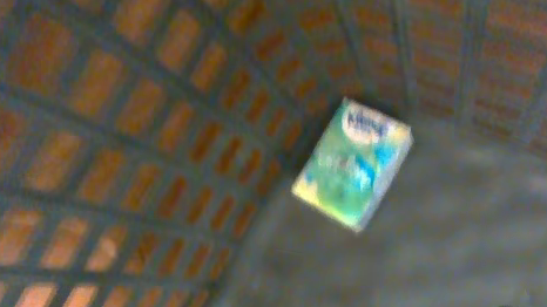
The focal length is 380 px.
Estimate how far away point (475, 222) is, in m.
0.25
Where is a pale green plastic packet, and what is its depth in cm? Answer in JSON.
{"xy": [344, 179], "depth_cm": 27.3}
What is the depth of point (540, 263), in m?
0.24
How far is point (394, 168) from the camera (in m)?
0.27
